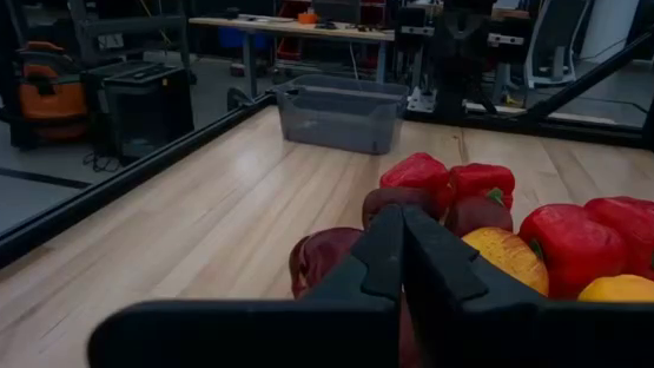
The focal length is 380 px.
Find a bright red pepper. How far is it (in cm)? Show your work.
Location: (477, 178)
Edges: (450, 178), (514, 188)
Span in pixels = √((514 − 450)² + (188 − 178)²) = 65 px
Physical span ≈ 6.8 cm
Distance = focal length × physical span / span in pixels = 380 × 6.8 / 65 = 39.8 cm
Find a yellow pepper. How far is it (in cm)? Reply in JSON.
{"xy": [619, 289], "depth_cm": 24.4}
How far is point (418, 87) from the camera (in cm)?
75.5
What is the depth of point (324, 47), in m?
3.470
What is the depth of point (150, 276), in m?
0.317
